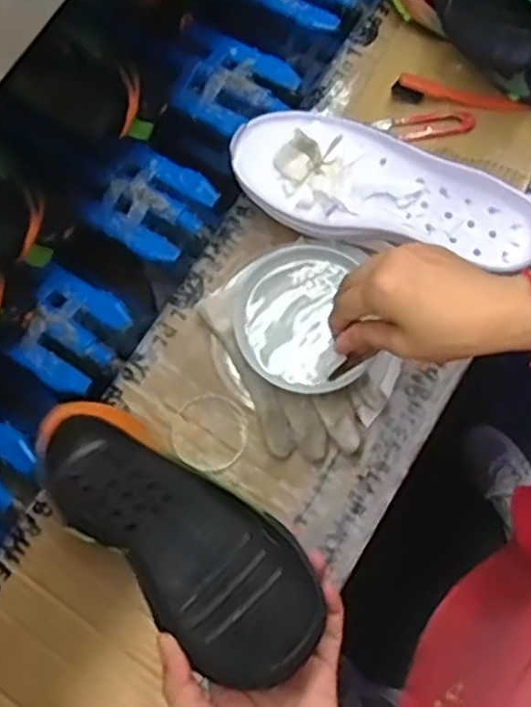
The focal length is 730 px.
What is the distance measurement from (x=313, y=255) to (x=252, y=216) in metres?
0.092

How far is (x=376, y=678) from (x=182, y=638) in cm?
91.0

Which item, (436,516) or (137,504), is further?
(436,516)

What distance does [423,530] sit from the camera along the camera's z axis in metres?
1.245

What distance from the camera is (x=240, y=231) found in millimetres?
623

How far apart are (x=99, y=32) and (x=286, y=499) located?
440mm

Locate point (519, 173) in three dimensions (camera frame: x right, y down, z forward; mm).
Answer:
(217, -154, 606)

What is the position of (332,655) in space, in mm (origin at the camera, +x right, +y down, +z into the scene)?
(41, 180, 450)

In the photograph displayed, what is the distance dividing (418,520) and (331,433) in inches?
29.23

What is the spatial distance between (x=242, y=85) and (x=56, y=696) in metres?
0.539

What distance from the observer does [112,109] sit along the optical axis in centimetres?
65.6

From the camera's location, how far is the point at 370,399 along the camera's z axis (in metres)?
0.564

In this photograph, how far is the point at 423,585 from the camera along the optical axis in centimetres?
124.2

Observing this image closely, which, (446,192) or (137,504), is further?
(446,192)

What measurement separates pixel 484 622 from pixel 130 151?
1.786 ft

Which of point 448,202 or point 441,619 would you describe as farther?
point 441,619

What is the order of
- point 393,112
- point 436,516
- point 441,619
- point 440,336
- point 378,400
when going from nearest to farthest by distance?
1. point 440,336
2. point 378,400
3. point 393,112
4. point 441,619
5. point 436,516

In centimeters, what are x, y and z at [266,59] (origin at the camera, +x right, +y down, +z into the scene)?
(0.1, -28.7, 69.4)

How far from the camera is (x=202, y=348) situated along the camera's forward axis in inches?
23.94

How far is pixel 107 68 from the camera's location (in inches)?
25.13

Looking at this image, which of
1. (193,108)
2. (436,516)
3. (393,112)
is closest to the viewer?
(393,112)

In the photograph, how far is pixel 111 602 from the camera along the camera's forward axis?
0.579 m

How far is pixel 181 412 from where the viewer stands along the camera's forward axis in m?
0.594
